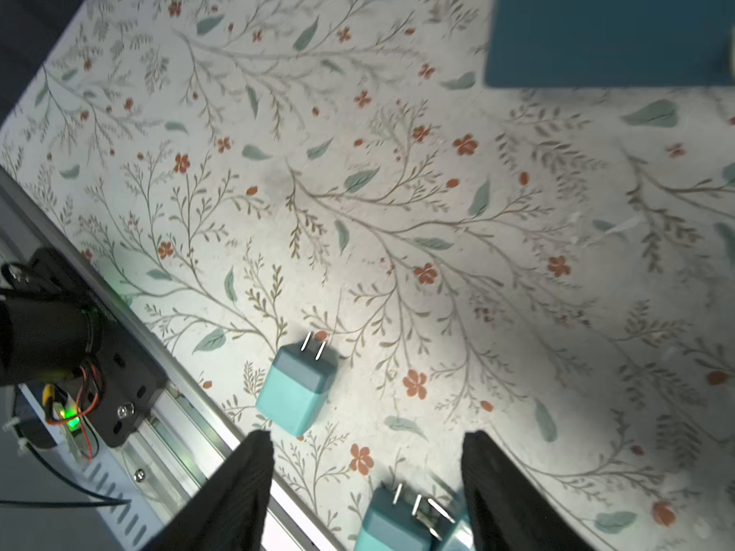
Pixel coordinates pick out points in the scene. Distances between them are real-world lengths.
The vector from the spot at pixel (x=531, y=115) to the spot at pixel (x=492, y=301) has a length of 13.6 centimetres.
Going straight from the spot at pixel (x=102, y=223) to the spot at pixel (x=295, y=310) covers 23.2 centimetres.
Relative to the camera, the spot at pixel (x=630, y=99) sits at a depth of 21.5 centimetres.
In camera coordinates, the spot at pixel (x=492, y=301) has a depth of 22.0 centimetres.
